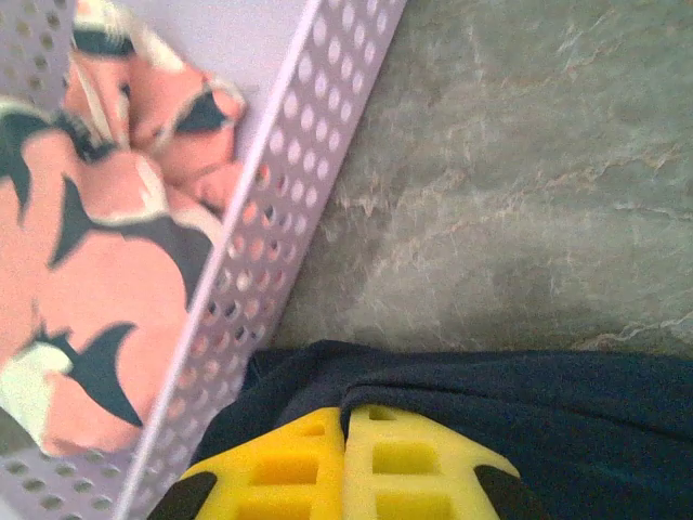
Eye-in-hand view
Does the spot at pixel [435, 275] sit beyond the 9.2cm mark from the camera? Return a boolean.
Answer: true
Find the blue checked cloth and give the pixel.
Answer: blue checked cloth not found
